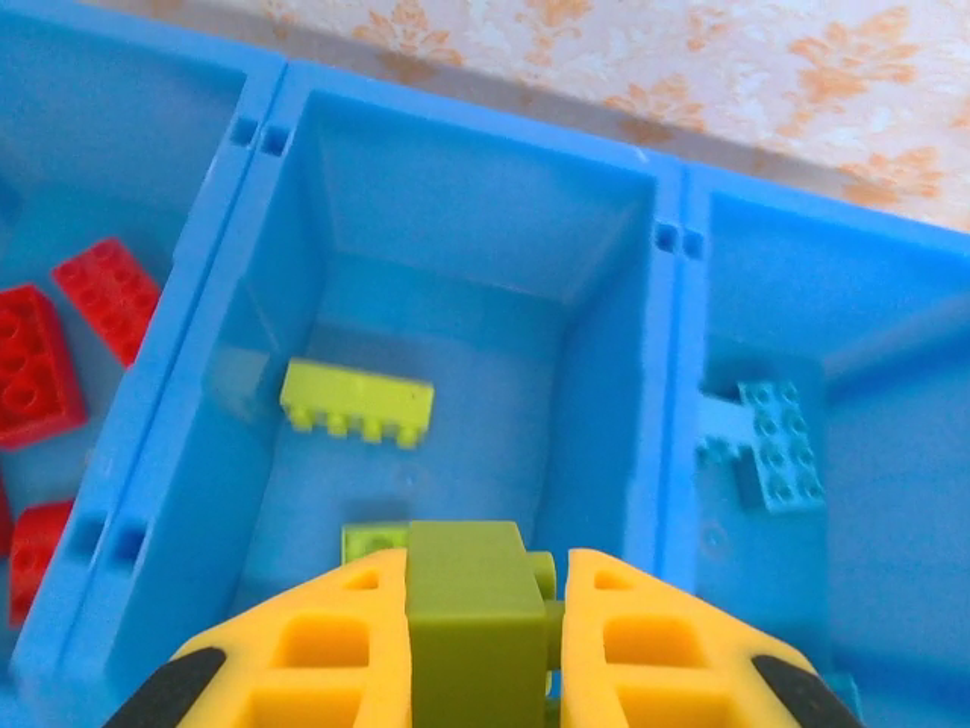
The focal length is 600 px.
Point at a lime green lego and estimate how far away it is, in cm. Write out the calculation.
Pixel: (338, 398)
Edges: (282, 391), (430, 420)
Apparent span = sqrt((430 - 282)**2 + (420 - 391)**2) = 151 px
Real span ~ 6.4 cm
Depth = focal length * real span / apparent span = 600 * 6.4 / 151 = 25.4 cm
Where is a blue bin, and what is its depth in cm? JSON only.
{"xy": [129, 117], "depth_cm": 23.9}
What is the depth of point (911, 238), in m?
0.233
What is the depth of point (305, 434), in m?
0.280
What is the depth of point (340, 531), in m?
0.270
